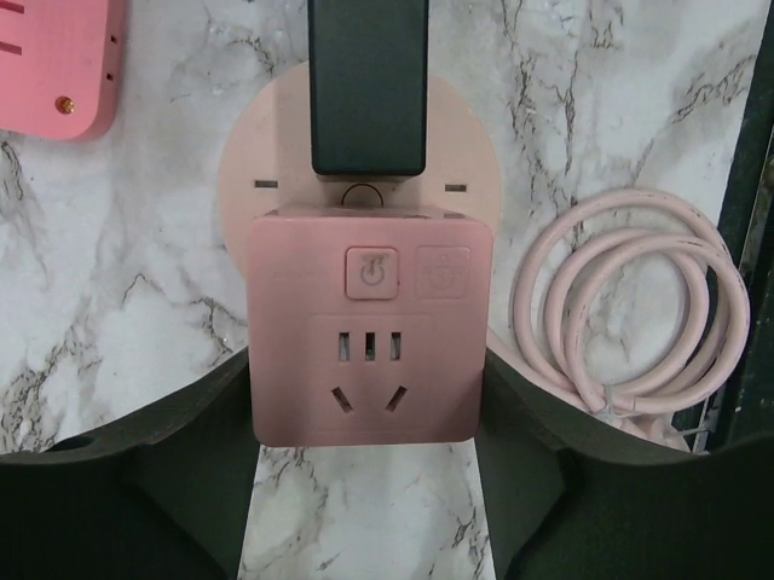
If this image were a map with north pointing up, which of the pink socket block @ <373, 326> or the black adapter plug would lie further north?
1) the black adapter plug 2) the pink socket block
1
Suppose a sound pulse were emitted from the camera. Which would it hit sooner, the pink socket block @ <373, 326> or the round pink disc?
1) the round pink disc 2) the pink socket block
2
